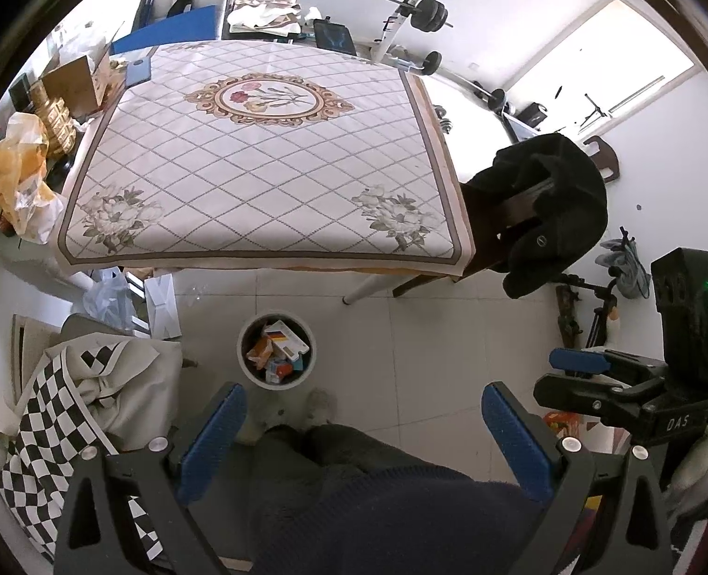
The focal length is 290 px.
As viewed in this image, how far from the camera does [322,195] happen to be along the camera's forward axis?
0.508 meters

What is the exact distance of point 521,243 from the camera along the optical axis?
99.8 cm

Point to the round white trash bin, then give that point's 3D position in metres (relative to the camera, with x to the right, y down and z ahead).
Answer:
(277, 347), at (-0.241, 0.186, 0.856)

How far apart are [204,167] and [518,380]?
1833 millimetres

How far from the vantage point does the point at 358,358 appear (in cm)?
119.4

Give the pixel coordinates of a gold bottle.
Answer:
[53, 112]

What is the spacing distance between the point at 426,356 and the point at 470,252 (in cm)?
81.9

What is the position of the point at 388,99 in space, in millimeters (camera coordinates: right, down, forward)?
(89, -523, 668)

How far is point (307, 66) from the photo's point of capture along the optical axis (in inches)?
24.03

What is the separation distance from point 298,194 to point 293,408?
0.848m

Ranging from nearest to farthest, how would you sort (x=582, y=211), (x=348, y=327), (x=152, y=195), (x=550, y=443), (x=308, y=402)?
(x=550, y=443)
(x=152, y=195)
(x=582, y=211)
(x=308, y=402)
(x=348, y=327)

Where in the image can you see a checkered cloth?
[58, 431]

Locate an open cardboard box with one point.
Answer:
(79, 79)

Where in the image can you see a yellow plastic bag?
[17, 180]

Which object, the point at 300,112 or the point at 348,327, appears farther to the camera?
the point at 348,327

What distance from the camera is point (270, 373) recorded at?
85.2 centimetres

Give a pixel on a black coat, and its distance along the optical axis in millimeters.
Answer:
(547, 208), 875 millimeters

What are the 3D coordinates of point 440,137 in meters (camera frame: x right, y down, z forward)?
(0.236, -0.421, 0.694)

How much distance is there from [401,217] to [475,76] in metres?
3.030

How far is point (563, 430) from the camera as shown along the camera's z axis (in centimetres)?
127.5

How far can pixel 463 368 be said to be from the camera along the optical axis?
1363 mm

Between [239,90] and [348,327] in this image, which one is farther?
[348,327]

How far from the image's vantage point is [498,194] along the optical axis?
109.8 centimetres
